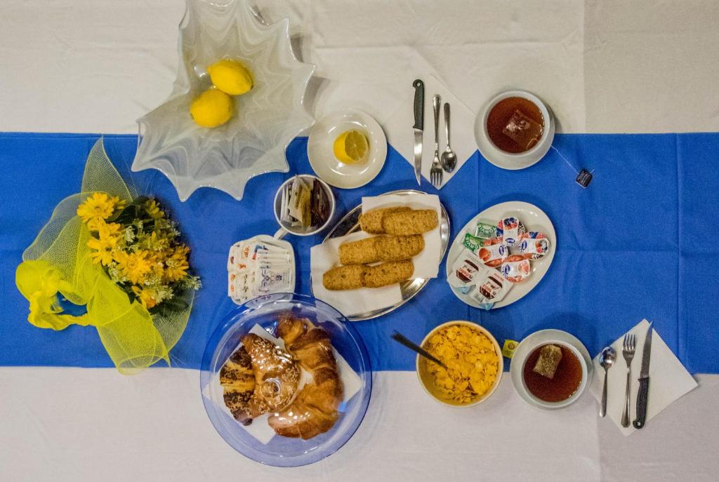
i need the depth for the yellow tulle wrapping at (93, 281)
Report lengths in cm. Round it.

~151 cm

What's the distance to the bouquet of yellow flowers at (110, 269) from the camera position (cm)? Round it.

~150 cm

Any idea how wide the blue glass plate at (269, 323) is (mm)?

~334 mm

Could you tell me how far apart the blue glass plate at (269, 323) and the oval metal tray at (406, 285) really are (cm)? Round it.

~28 cm

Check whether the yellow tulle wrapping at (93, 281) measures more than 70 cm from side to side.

no

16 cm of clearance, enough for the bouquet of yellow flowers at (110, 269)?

no

